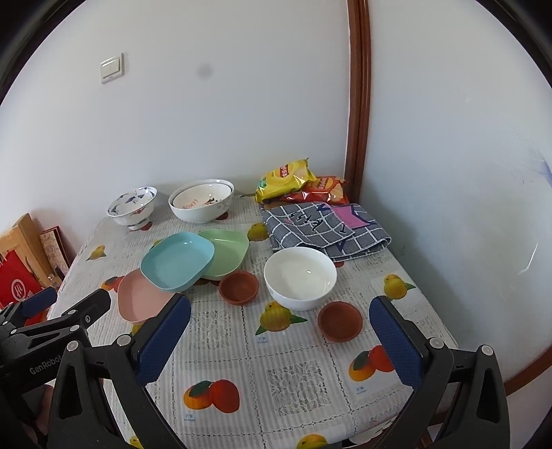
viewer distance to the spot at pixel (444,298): 16.3 inches
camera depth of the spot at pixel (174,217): 23.6 inches
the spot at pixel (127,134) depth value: 19.6 inches
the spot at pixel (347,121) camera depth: 26.0 inches
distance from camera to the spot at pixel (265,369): 10.5 inches
